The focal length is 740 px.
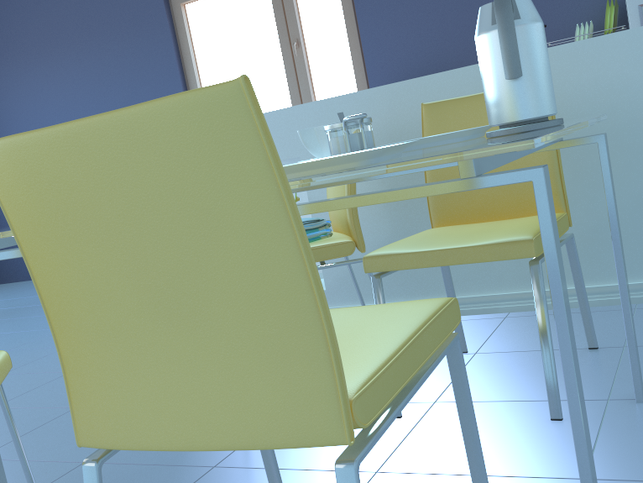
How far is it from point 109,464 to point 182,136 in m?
1.30

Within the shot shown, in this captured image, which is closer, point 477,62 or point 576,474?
point 576,474

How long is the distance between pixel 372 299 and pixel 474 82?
0.83 metres

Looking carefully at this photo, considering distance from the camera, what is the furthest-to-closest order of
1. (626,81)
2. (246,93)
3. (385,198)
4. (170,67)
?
(170,67) > (626,81) > (385,198) > (246,93)

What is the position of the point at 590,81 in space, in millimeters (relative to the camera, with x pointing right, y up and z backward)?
(792, 469, -2172)

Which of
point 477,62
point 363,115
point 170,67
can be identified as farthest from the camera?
point 170,67

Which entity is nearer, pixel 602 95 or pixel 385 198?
pixel 385 198

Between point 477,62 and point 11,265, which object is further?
point 11,265

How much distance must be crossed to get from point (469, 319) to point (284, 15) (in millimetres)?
3274

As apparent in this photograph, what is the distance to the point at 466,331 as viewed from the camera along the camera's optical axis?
2.29m

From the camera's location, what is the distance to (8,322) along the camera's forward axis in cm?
433

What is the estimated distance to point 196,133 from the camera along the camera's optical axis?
68cm

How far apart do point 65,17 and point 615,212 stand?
539cm

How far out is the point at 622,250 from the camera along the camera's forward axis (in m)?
1.48

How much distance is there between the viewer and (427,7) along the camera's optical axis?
4.56 m

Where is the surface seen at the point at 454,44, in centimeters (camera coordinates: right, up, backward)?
(81, 120, -453)

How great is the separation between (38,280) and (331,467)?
837mm

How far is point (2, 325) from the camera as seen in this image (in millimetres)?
4280

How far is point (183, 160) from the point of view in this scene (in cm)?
69

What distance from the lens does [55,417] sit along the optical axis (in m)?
2.24

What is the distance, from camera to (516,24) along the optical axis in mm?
1214

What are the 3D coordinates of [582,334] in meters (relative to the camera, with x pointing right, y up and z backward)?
(0.72, -0.26, -2.03)

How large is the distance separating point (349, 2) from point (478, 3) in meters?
0.87
